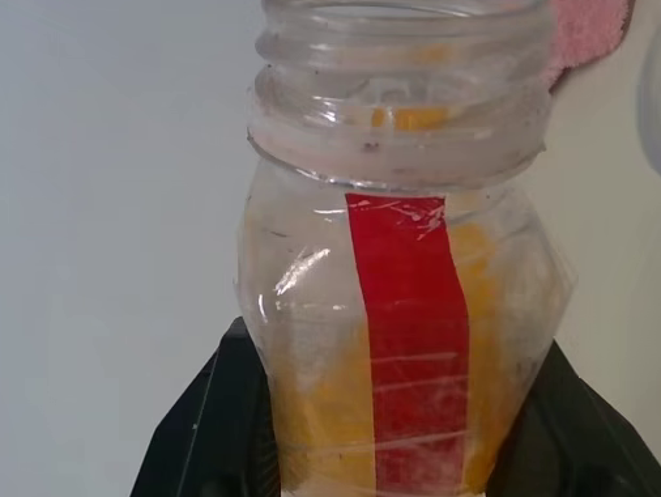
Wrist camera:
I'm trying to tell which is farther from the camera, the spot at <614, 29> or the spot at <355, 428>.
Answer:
The spot at <614, 29>
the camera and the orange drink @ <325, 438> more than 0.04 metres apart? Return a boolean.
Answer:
True
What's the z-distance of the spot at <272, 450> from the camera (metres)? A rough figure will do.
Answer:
0.07 metres
